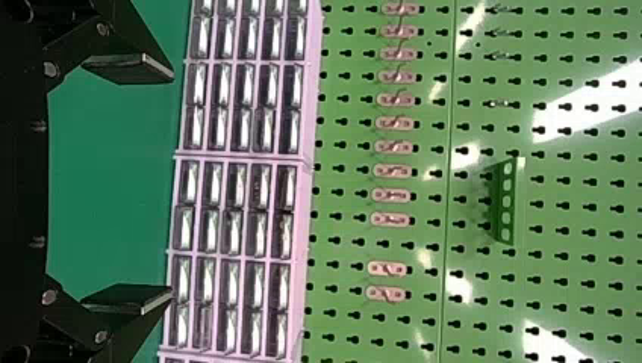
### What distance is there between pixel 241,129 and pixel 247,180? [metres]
About 0.087 metres.

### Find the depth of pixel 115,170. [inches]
About 16.6 inches.

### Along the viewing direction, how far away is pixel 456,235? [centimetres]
About 65.2 centimetres.

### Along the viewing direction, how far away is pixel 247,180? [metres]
About 0.537 metres.

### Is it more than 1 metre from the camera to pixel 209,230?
No.

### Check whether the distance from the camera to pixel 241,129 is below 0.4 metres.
No.

